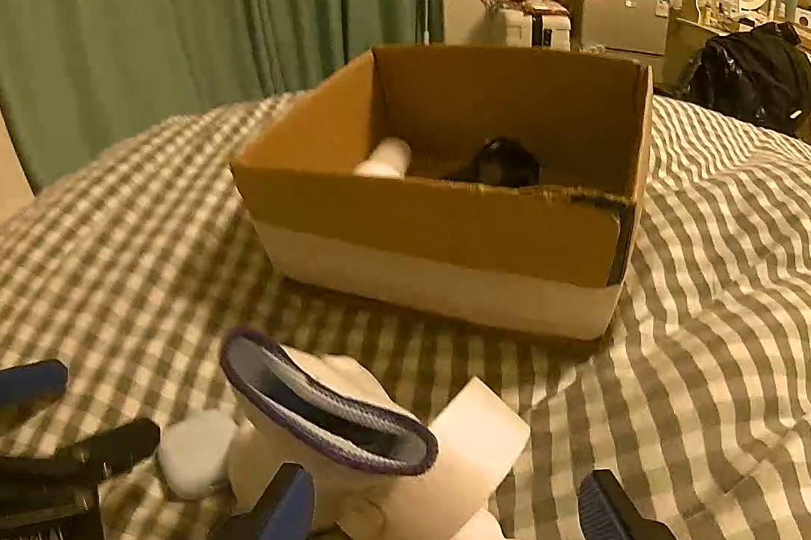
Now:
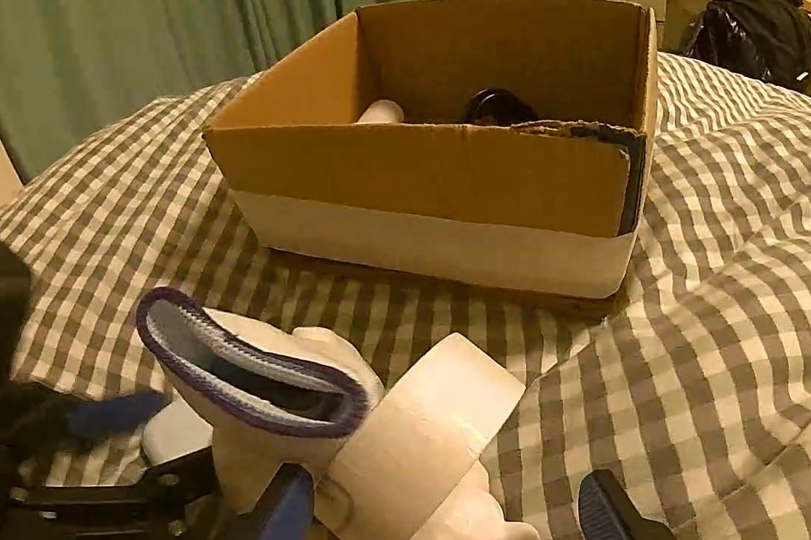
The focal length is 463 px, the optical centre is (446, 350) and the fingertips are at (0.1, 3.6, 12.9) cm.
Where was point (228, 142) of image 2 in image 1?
[254, 179]
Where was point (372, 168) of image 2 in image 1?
[388, 216]
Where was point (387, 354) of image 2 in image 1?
[394, 382]
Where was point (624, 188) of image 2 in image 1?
[614, 249]
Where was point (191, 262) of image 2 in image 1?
[209, 285]
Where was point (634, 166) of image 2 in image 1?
[623, 231]
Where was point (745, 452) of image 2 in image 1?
[708, 480]
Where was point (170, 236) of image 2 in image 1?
[188, 256]
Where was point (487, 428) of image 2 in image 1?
[503, 464]
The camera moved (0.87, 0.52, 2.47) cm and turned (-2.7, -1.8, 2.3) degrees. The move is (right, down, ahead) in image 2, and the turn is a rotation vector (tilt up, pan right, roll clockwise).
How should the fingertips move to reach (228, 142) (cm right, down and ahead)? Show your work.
Match in image 1: (254, 179)
Lens distortion: too large to triangulate
Estimated depth ≈ 19.6 cm
Right of the camera ≈ -10.9 cm
Down from the camera ≈ -10.4 cm
From the fingertips = (right, down, depth) - fingertips = (-10.9, -10.4, 19.6) - (0.1, 3.6, 12.9) = (-11.0, -14.0, 6.7) cm
Between the fingers? no
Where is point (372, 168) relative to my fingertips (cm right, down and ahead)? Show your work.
Match in image 1: (388, 216)
Lens distortion: too large to triangulate
Estimated depth ≈ 18.3 cm
Right of the camera ≈ -3.1 cm
Down from the camera ≈ -7.7 cm
From the fingertips = (right, down, depth) - fingertips = (-3.1, -7.7, 18.3) - (0.1, 3.6, 12.9) = (-3.2, -11.3, 5.4) cm
Between the fingers? no
